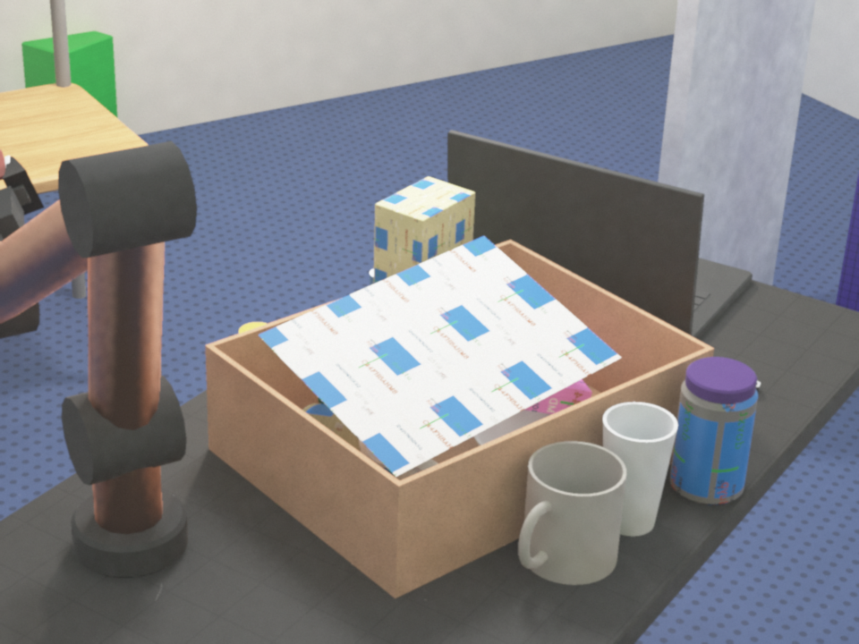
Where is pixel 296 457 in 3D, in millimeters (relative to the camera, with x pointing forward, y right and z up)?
(1537, -123, -125)

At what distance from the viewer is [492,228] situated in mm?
1935

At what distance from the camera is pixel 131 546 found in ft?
4.816

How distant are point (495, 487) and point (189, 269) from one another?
7.010 feet

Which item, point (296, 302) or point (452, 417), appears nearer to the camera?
point (452, 417)

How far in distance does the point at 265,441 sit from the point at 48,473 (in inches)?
54.52

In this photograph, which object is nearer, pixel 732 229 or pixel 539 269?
pixel 539 269

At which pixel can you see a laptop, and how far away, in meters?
(599, 227), 1.856 meters

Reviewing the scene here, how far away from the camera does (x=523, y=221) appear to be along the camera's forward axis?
1907 millimetres

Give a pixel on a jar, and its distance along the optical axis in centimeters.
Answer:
[714,430], 156.8 centimeters

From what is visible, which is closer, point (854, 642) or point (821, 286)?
point (854, 642)

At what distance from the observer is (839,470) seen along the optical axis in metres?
2.955

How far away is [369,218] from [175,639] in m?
2.439

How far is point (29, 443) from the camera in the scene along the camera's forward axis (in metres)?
2.938

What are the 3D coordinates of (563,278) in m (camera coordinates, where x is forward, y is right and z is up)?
(1.782, 0.143, 0.047)

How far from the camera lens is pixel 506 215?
6.281ft

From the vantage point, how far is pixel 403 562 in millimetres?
1459

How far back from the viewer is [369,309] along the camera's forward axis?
1650 millimetres

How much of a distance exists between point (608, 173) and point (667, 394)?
1.000 ft
